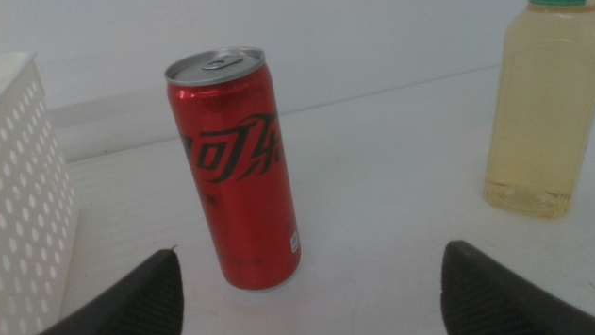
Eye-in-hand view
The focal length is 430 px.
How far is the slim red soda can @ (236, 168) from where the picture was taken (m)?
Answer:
0.220
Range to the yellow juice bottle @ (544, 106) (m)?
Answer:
0.272
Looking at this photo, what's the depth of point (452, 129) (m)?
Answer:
0.457
